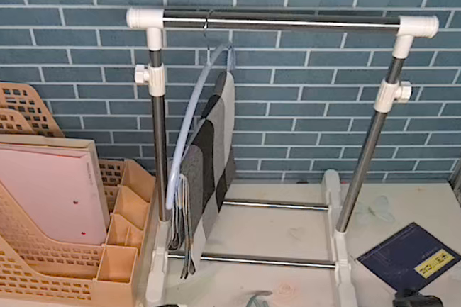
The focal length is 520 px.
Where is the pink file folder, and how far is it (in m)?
(59, 195), 0.923 m
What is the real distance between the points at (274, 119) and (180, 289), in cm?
41.7
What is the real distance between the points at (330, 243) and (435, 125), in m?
0.35
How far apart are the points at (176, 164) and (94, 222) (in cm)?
29.8
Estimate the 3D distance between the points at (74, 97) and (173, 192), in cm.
46.4
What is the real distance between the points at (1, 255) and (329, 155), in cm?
75.2
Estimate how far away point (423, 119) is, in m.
1.13
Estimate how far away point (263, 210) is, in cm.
115.4
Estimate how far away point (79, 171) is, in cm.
87.0
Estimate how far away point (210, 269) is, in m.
1.08
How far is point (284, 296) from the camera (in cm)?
104.9
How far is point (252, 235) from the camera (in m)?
1.14
